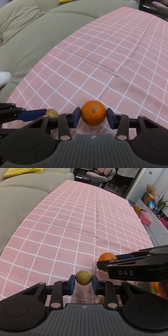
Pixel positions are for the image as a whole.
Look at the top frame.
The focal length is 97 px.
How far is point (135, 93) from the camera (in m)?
0.20
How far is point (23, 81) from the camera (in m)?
0.24
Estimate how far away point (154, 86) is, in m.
0.21
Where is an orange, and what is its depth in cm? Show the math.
Position in the image: (93, 113)
Endpoints: (93, 100), (93, 126)
Span in pixels = 126 - 100 = 26 px
Actual span ≈ 3.9 cm
Depth = focal length × actual span / span in pixels = 97 × 3.9 / 26 = 14.6 cm
